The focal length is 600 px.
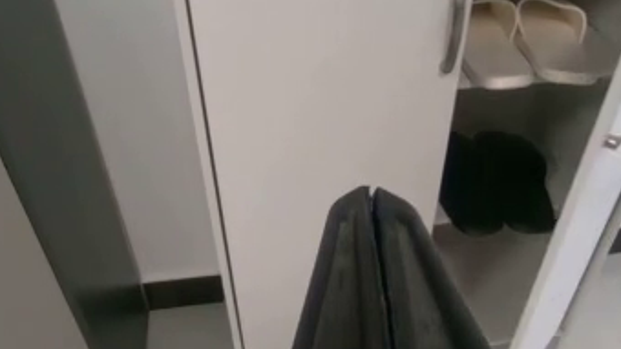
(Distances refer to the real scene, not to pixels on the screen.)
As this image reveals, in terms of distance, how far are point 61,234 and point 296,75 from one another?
34.0 cm

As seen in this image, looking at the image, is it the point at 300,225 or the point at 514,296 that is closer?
the point at 300,225

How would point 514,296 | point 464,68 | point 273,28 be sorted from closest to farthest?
point 273,28
point 464,68
point 514,296

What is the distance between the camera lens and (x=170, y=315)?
1.141 m

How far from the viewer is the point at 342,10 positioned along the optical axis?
1.752ft

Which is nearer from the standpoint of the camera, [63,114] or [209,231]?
[63,114]

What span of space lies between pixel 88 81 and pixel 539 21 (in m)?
0.603

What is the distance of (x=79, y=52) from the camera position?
83.6 centimetres

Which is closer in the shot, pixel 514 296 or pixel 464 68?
pixel 464 68

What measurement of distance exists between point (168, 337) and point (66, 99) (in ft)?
1.697

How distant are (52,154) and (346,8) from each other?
1.252ft

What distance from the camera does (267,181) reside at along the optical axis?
0.640 meters

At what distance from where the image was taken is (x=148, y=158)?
95.9 centimetres

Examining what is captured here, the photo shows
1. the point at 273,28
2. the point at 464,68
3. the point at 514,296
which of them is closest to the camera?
the point at 273,28

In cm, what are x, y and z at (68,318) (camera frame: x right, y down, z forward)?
(-29.7, 17.8, 73.2)

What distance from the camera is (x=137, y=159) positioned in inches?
37.65

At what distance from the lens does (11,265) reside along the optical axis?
0.663 m

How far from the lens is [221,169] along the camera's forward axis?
0.615 meters

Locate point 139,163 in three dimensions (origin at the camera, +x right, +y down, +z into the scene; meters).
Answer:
(-0.268, -0.016, 0.962)

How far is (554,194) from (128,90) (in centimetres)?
63.4

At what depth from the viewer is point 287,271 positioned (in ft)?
2.424

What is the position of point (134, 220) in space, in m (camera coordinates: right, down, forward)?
(-0.302, 0.080, 1.039)

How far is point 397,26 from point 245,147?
18.4 centimetres
